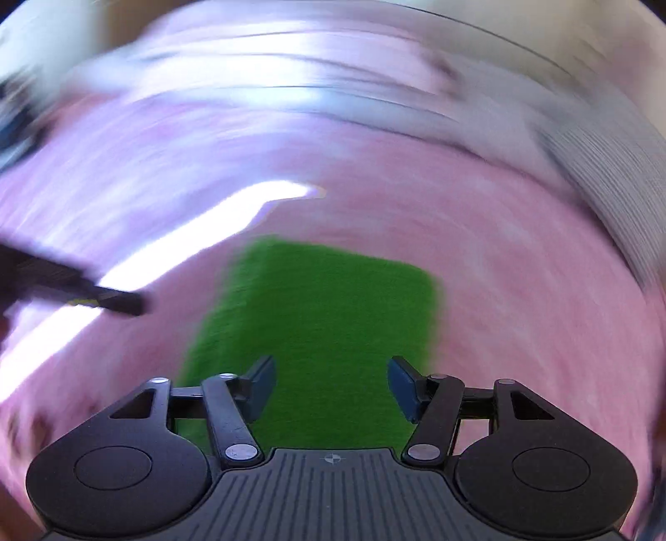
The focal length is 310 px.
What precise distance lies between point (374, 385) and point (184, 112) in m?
0.747

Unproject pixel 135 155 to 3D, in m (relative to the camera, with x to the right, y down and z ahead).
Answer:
(-0.411, -0.277, 0.492)

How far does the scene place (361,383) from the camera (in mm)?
275

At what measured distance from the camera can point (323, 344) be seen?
0.294 meters

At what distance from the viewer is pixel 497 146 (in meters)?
0.506

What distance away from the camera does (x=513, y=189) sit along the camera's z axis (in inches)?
20.08

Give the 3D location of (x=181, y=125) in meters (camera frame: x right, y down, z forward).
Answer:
(-0.349, -0.371, 0.562)

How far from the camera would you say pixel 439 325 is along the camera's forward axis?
0.323m

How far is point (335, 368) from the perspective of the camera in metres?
0.281

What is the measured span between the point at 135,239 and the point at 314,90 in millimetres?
460

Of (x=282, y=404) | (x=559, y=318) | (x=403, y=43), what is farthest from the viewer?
(x=403, y=43)

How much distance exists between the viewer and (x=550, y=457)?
0.048m

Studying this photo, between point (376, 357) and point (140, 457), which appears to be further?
point (376, 357)

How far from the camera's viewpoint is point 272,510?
0.042m

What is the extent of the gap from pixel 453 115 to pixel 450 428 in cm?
61.3

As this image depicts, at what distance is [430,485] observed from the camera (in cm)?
4.8

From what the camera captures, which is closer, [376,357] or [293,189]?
[376,357]

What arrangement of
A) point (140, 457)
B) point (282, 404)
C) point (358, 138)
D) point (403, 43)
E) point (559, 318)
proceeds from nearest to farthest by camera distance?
point (140, 457), point (282, 404), point (559, 318), point (403, 43), point (358, 138)

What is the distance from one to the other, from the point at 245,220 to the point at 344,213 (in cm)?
13.5

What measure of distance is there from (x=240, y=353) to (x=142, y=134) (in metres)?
0.608

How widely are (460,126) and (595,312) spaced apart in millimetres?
421

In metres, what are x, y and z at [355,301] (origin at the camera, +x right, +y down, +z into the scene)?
(0.020, 0.013, 0.326)
